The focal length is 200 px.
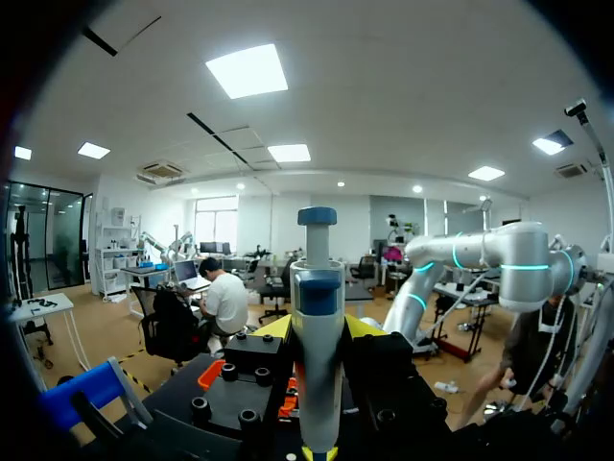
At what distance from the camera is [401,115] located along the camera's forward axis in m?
1.84

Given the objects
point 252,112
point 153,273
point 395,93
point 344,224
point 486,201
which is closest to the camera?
point 395,93

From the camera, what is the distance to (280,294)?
2811 mm

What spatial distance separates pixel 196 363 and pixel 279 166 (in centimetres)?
358.1

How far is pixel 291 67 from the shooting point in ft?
4.03

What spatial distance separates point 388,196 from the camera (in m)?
5.29

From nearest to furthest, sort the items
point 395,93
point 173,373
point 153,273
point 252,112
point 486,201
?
point 173,373 → point 395,93 → point 252,112 → point 153,273 → point 486,201

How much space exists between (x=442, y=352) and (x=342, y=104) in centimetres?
298.0

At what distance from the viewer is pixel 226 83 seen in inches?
48.79

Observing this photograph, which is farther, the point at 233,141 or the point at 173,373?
the point at 233,141

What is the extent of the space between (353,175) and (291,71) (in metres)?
2.67

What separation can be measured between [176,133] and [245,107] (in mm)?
1137

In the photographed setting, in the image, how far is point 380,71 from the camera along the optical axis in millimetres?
1209

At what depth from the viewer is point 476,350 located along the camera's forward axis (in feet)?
5.19

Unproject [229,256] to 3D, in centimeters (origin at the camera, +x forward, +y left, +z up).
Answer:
(486.3, 222.0, -41.8)

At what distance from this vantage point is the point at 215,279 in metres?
1.76

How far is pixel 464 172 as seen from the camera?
120.37 inches

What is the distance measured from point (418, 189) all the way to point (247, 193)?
14.428ft

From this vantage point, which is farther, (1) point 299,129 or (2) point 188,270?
(1) point 299,129

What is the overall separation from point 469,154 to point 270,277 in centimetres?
415.9

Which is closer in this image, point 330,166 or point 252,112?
point 252,112

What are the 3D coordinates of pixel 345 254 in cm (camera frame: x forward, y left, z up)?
(524.0, -75.0, -35.0)

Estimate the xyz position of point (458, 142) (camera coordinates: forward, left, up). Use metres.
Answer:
(2.095, -1.968, 1.365)
